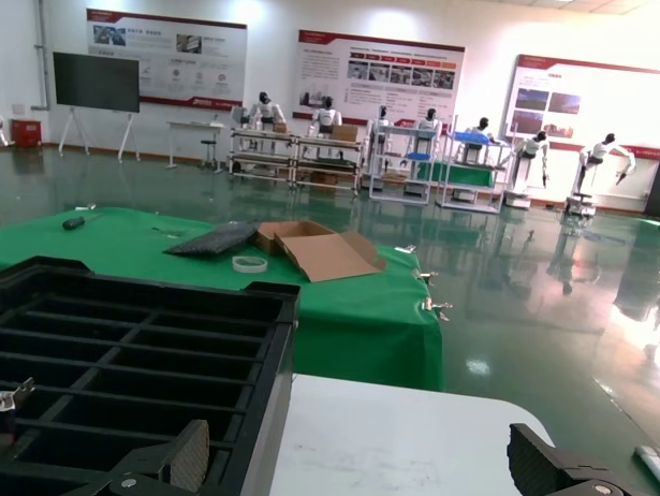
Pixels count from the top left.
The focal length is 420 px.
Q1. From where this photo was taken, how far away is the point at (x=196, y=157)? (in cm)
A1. 723.0 cm

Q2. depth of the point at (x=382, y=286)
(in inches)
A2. 42.7 in

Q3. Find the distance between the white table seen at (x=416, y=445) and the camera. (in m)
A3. 0.512 m

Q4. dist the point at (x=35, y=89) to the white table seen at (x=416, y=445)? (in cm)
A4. 857.8 cm

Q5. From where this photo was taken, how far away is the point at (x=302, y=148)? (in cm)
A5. 678.9 cm

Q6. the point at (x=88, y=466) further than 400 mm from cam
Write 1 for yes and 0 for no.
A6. 0

